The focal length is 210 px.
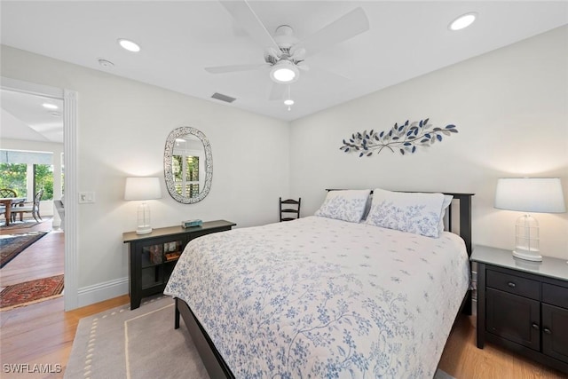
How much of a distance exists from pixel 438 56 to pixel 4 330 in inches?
192

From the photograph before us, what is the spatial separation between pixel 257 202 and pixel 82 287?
2491 mm

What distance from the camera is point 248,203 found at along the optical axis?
3805mm

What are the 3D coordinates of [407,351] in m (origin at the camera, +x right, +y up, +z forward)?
(0.53, -0.69, 0.91)

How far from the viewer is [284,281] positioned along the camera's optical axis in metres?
1.12

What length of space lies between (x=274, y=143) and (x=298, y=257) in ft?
10.0

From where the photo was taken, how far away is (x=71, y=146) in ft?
7.46

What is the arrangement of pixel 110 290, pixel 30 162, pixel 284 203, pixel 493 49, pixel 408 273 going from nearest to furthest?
pixel 408 273 < pixel 493 49 < pixel 110 290 < pixel 284 203 < pixel 30 162

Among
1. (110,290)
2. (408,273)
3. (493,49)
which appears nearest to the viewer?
(408,273)

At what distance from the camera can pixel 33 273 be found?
309cm

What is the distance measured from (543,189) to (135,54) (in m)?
3.70

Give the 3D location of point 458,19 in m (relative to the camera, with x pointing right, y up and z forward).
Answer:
(1.36, 1.33, 1.67)

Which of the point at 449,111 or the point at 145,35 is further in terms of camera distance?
the point at 449,111

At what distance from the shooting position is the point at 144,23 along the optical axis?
1.72m

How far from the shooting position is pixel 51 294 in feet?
8.45

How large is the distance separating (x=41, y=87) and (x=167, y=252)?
6.99 ft

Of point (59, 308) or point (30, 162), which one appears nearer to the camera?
point (59, 308)

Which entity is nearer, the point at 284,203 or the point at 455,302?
the point at 455,302

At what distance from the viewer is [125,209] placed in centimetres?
263

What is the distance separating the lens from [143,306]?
2.37 metres

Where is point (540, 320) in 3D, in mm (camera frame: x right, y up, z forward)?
(1823, -932, 1518)

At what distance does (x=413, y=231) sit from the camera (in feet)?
6.89

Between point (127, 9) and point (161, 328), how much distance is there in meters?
2.67
